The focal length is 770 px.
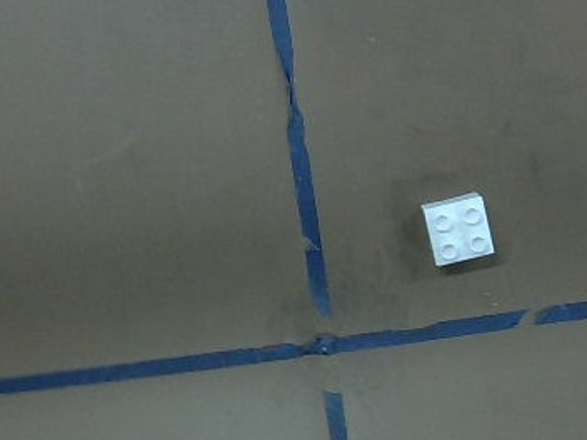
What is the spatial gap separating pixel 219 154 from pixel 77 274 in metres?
0.11

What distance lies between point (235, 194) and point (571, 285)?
7.69 inches

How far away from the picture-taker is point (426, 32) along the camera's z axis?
0.41m

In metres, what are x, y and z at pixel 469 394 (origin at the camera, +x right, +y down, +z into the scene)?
(0.101, 0.100, 0.439)

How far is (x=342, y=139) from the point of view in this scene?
424mm

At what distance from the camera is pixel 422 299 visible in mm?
433

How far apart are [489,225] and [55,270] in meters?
0.24

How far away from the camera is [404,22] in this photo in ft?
1.35

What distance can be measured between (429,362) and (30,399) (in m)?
0.23

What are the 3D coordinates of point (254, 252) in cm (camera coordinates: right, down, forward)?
(-2.2, 1.8, 43.7)

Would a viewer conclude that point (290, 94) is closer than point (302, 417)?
Yes

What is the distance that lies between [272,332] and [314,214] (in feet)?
0.24

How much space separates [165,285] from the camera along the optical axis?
1.457 ft

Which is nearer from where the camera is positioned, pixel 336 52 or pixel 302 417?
pixel 336 52

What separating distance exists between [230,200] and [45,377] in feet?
0.49

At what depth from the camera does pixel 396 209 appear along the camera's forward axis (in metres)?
0.43

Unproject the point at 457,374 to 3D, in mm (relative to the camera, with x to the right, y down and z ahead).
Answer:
(94, 88, 438)

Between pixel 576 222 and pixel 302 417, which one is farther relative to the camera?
pixel 302 417

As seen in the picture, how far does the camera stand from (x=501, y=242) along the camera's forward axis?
425mm

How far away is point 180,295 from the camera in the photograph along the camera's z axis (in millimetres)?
444

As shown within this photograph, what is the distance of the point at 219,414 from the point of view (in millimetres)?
453
